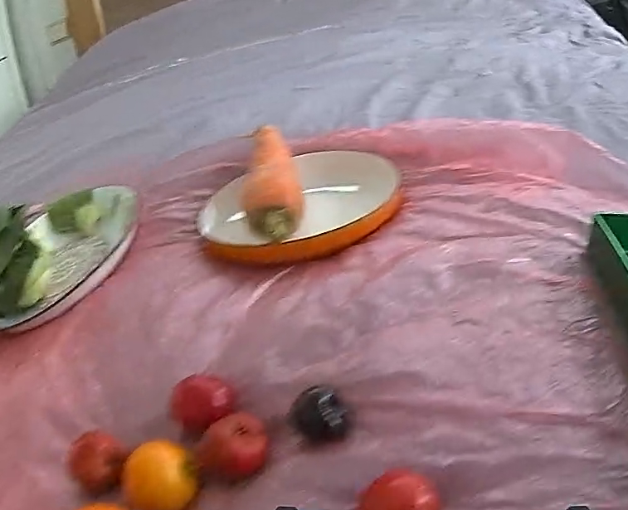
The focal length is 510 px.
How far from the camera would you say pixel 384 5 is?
43.81 inches

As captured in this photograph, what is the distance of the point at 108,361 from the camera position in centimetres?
31.3

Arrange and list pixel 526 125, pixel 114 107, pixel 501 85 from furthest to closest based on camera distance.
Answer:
pixel 114 107 > pixel 501 85 > pixel 526 125

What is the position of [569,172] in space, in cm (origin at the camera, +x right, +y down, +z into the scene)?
(21.5, -8.2, 40.3)

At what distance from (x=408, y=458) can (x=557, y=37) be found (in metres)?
1.059

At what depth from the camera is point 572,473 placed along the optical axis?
0.188 m

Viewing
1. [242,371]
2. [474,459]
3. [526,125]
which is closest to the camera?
[474,459]

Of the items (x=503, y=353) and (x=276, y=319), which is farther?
(x=276, y=319)

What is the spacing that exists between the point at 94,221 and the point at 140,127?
260 mm

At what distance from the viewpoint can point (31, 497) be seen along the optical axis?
233 mm

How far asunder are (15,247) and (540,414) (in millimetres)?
407

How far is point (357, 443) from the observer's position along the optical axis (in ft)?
0.744

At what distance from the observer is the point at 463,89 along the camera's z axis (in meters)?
0.658

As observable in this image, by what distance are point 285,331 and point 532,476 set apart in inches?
6.19

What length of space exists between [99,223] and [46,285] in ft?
0.306

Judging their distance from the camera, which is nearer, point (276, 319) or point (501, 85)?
point (276, 319)

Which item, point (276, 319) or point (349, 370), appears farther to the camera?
point (276, 319)

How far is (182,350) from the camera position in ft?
1.016

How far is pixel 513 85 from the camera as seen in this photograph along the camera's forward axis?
671 mm

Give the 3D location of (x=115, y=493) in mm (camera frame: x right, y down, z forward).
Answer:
(-111, 116, 235)

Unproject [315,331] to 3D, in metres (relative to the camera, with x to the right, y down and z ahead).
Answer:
(0.001, 0.042, 0.283)

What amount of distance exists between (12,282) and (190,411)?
23.1 centimetres

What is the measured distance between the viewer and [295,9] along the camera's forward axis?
1.159 m
